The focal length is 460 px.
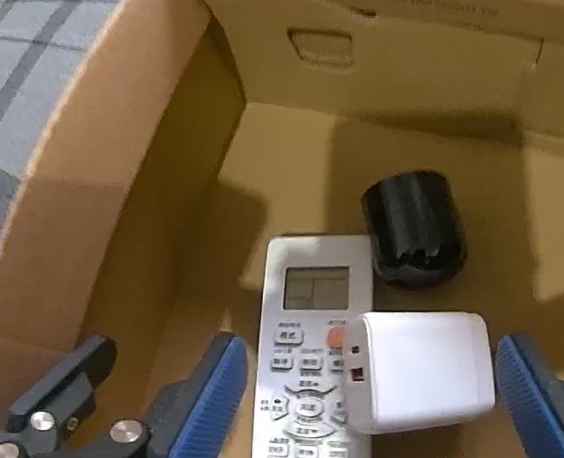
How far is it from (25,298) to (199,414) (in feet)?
0.268

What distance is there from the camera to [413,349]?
147 millimetres

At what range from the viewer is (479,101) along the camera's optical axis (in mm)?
181

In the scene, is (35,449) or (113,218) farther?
(113,218)

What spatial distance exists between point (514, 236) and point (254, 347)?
129mm

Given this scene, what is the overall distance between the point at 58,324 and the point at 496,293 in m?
0.175

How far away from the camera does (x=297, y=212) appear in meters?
0.219

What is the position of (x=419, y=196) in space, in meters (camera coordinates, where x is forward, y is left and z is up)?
(0.173, -0.053, 0.013)

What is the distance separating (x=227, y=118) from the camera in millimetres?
232

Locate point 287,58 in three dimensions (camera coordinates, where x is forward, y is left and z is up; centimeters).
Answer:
(20.2, 0.0, 7.9)

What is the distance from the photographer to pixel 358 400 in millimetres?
149

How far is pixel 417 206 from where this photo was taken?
0.172 meters

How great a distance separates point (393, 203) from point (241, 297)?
0.085 metres

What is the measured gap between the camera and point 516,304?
0.578ft

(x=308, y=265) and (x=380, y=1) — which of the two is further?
(x=308, y=265)

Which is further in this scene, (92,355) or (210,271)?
(210,271)

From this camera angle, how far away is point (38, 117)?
30.1cm

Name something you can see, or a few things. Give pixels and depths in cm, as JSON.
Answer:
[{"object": "open cardboard box", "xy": [115, 62], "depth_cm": 14.8}, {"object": "white charger block", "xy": [424, 370], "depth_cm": 14.5}, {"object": "white remote control", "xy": [307, 396], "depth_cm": 17.1}]
